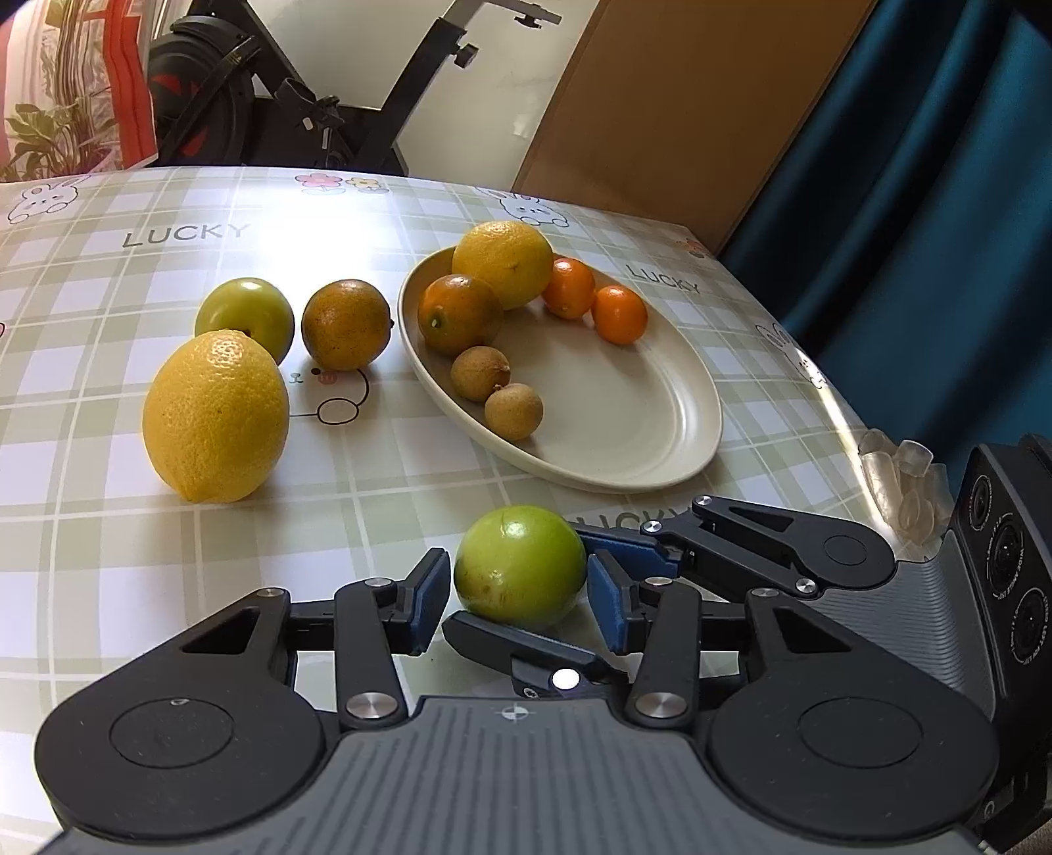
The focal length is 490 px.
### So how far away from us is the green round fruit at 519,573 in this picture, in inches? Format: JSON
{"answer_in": 5.4}

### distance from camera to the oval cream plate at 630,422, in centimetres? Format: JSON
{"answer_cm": 27.0}

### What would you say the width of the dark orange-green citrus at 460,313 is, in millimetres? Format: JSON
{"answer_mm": 40}

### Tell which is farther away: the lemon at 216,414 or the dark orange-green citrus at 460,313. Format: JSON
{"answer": "dark orange-green citrus"}

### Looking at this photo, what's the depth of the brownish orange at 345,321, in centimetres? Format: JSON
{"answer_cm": 19.7}

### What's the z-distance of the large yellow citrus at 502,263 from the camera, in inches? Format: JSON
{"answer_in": 9.8}

